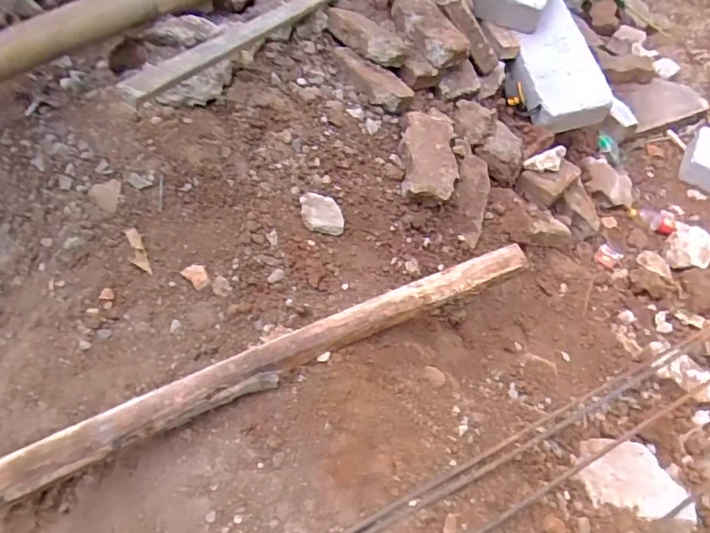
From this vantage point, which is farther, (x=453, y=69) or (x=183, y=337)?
(x=453, y=69)

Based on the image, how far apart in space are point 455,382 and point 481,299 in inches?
10.19

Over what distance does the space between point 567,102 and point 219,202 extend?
1054mm

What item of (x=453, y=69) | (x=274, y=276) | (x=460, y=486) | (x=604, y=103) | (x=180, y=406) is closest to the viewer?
(x=180, y=406)

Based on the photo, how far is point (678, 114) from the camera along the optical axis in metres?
2.168

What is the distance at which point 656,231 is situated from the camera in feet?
5.881

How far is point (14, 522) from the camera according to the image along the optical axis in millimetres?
916

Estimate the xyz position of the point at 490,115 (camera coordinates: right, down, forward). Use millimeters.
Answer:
(369, -411, 1478)

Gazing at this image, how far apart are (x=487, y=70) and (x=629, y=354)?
2.772 ft

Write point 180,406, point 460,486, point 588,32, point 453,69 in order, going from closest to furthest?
1. point 180,406
2. point 460,486
3. point 453,69
4. point 588,32

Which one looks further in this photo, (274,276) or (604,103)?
(604,103)

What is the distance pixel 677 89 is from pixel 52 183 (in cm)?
238.6

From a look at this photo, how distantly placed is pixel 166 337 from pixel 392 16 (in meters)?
1.031

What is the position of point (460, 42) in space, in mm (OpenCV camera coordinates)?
(272, -576, 1396)

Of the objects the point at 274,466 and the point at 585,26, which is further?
the point at 585,26

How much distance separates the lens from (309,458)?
0.836 m

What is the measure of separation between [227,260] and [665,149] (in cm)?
185.3

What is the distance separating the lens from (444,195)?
118.2 centimetres

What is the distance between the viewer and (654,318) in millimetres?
1574

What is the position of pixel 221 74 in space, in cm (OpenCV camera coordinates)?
(-27.5, -39.8, 112.3)

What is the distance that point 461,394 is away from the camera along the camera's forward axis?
106.0 cm

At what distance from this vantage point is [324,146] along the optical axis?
45.54 inches

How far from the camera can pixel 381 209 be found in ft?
3.814
